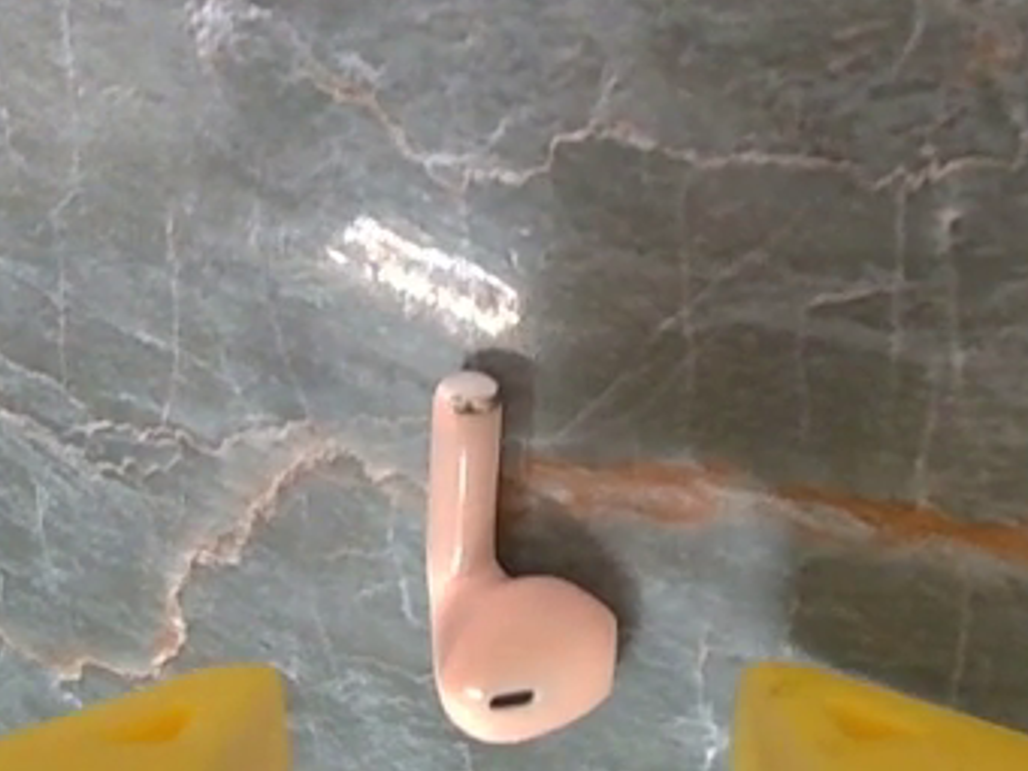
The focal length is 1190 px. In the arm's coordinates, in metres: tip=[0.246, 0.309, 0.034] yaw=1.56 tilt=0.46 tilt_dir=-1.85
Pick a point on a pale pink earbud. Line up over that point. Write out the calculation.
Pale pink earbud: pixel (524, 645)
Going straight down, the gripper lands at: (556, 648)
Error right in the picture ≈ -0.002 m
Error up in the picture ≈ 0.000 m
Picture right, in the arm's axes = (cos(yaw), sin(yaw)) = (cos(1.56), sin(1.56)) = (0.011, 1.000)
Picture up, in the arm's axes = (-sin(yaw), cos(yaw)) = (-1.000, 0.011)
Move = error right · picture right + error up · picture up = -0.002 · (0.011, 1.000) + 0.000 · (-1.000, 0.011) = (0.000, -0.002) m
Goal = tip + move = (0.246, 0.309) + (0.000, -0.002) = (0.246, 0.307) m
Distance to move = √(0.000² + (-0.002)²) = 0.002 m
Lined up before the move (within 0.02 m)? 0.002 < 0.02, so yes
